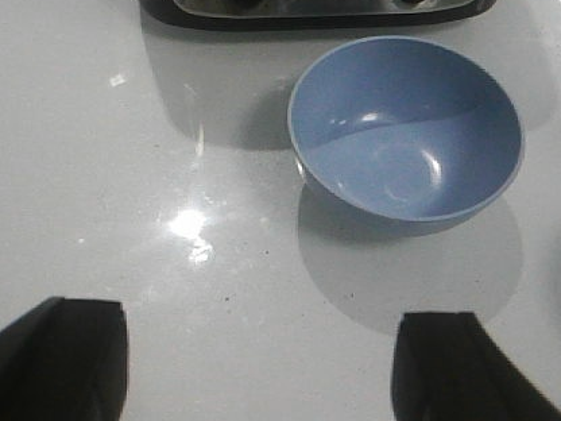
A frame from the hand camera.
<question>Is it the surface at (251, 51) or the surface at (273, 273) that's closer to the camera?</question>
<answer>The surface at (273, 273).</answer>
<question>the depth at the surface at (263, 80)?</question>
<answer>~0.469 m.</answer>
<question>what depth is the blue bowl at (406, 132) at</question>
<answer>~0.437 m.</answer>
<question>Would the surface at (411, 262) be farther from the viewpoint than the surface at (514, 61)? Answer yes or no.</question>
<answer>No.</answer>
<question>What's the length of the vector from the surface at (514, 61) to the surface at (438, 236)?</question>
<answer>~0.167 m.</answer>
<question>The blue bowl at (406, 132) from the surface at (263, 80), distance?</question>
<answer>~0.109 m.</answer>
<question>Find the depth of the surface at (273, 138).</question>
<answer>~0.442 m.</answer>
